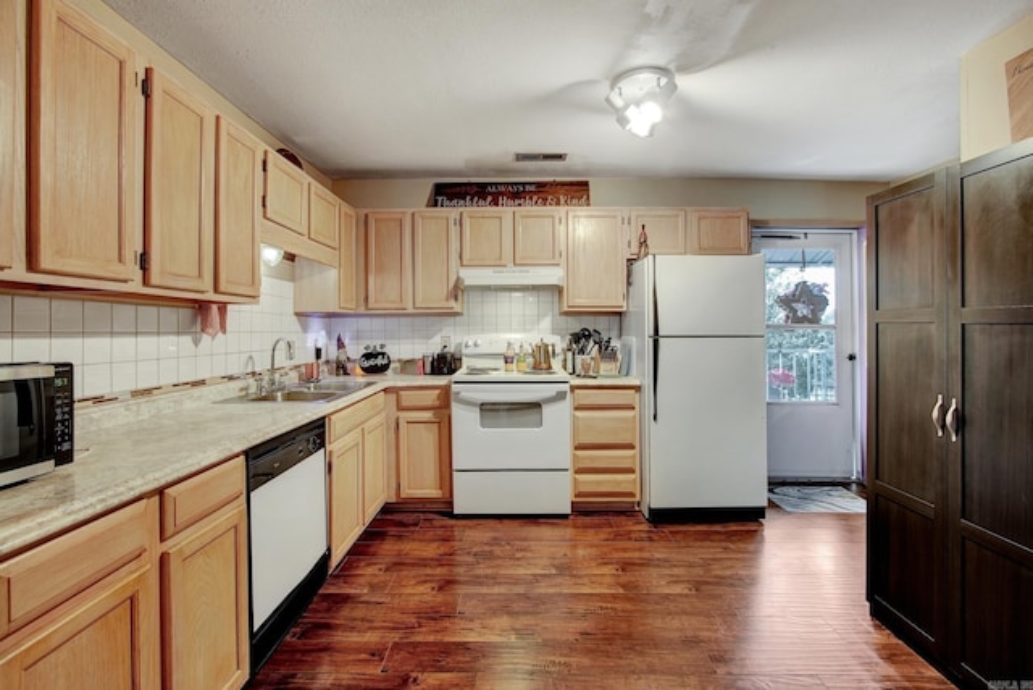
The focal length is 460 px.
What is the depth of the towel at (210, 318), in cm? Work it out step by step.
Edge pixels: (212, 303), (212, 337)
Actual size ≈ 16.6 cm
Size in pixels = 337 − 303 = 34 px
Depth = focal length × actual size ÷ size in pixels = 460 × 16.6 ÷ 34 = 224.6 cm
